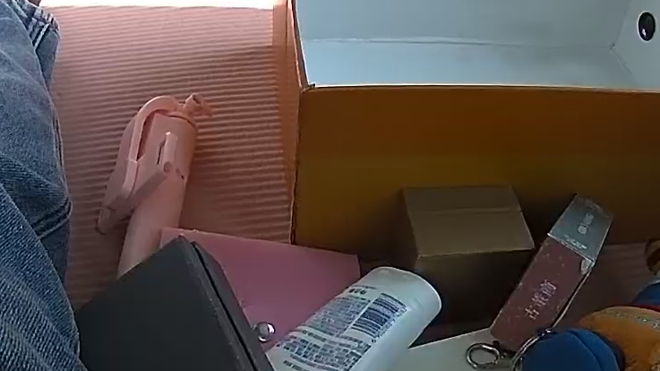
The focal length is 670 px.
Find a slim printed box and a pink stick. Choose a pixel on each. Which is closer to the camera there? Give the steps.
Slim printed box: pixel (553, 271), depth ≈ 28.0 cm
Pink stick: pixel (155, 168), depth ≈ 32.4 cm
Comparison: 28.0 < 32.4
Answer: slim printed box
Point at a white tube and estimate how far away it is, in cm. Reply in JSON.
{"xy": [347, 348], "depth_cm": 27.3}
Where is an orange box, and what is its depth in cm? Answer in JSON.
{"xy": [540, 142], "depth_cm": 30.8}
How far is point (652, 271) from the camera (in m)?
0.360
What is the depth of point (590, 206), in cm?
33.7
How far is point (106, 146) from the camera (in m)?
0.391
